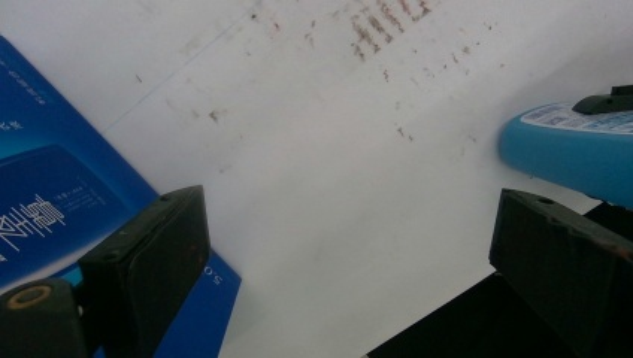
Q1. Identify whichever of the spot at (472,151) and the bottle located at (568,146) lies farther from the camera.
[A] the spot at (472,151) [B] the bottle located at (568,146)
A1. [A] the spot at (472,151)

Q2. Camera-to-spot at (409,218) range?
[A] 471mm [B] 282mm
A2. [B] 282mm

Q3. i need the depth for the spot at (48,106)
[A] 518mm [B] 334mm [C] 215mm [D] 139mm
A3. [C] 215mm

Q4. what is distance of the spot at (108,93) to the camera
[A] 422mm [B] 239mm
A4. [B] 239mm

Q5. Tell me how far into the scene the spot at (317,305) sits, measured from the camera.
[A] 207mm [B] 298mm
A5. [B] 298mm

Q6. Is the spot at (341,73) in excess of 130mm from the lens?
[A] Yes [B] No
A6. [A] Yes

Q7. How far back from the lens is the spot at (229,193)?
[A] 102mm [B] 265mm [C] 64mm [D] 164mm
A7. [B] 265mm

